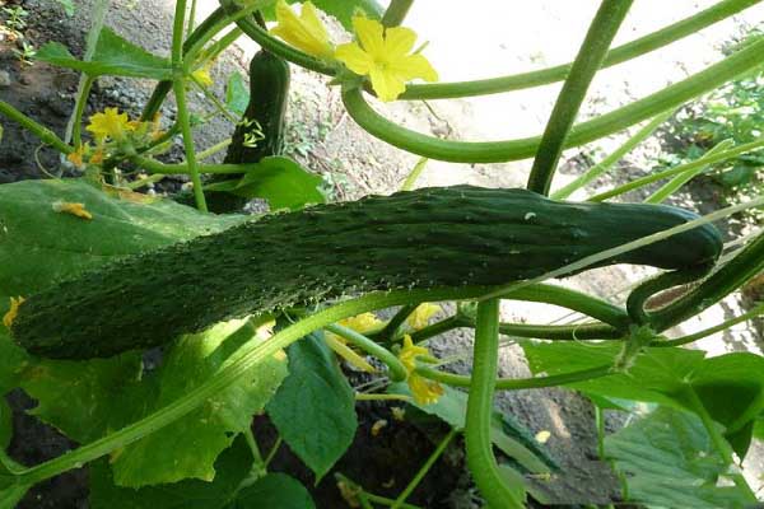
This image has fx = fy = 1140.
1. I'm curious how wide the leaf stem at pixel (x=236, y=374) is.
About 0.7 cm.
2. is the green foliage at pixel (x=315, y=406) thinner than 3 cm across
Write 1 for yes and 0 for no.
0
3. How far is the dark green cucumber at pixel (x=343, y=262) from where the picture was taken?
About 46.8 cm.
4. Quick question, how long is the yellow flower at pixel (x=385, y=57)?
About 4.2 cm.
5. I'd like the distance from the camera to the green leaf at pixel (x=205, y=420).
About 54.2 cm.
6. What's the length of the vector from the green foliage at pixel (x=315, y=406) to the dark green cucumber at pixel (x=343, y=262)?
About 17.5 cm.
